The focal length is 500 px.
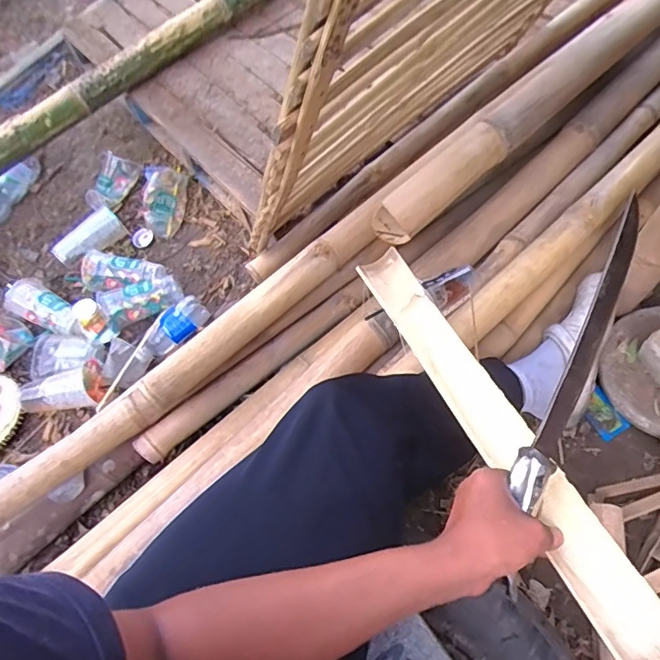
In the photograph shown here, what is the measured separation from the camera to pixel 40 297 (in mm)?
998

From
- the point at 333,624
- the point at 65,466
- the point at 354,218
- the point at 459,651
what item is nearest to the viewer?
the point at 333,624

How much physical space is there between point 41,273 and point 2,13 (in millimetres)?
1193

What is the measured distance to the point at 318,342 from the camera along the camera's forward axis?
0.890m

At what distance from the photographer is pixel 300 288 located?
0.829 m

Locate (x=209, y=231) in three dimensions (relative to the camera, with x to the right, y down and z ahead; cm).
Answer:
(-27.4, -22.4, 117.1)

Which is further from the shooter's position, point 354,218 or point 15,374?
point 15,374

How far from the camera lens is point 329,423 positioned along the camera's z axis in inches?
21.19

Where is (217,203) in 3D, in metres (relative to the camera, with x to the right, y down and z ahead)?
(-0.267, -0.302, 1.223)

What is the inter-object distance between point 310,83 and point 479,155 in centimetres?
49.5

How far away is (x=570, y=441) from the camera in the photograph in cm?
84.9

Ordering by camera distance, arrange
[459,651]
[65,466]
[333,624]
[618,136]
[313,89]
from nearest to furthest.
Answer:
[333,624]
[313,89]
[459,651]
[65,466]
[618,136]

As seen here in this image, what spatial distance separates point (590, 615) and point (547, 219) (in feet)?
2.281

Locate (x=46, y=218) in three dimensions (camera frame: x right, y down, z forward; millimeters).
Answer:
(-675, -265, 1242)

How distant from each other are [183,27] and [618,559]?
1391 millimetres

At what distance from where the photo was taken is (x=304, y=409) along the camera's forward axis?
1.835 feet

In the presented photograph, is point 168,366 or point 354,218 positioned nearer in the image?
point 168,366

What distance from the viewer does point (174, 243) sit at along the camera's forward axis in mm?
1160

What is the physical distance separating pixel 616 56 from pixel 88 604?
1169 mm

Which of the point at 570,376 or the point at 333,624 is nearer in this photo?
the point at 333,624

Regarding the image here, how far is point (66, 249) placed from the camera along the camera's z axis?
109.2 cm

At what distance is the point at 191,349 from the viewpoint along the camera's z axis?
0.775 metres

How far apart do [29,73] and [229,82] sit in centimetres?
65.5
